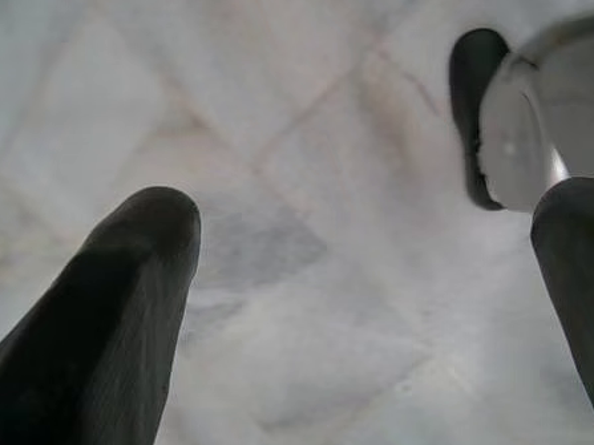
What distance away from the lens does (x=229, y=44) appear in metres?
0.58

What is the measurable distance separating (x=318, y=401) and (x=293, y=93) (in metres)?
0.37

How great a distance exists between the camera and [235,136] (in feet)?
1.98

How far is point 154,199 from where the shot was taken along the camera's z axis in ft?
0.32

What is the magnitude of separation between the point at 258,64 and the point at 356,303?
0.29 m

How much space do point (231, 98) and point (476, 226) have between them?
0.31m

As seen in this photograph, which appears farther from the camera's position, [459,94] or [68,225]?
[68,225]

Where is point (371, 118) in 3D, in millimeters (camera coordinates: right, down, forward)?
(81, -113, 574)

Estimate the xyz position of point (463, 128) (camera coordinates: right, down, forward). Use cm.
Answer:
(17.6, -10.0, 55.2)

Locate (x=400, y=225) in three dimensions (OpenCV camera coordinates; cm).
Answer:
(11.7, 0.3, 59.7)

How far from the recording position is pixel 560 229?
90 mm

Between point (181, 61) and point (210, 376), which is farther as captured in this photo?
point (210, 376)

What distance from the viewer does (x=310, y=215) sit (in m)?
0.61

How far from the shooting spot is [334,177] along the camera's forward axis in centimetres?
59.7

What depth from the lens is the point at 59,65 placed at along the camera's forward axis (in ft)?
2.03

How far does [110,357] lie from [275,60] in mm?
548

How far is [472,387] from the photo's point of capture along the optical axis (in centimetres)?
63.0

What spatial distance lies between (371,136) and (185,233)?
50.5cm

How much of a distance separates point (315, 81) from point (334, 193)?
0.12 m

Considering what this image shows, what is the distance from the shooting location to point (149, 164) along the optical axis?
24.80 inches

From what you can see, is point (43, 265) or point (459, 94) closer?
point (459, 94)
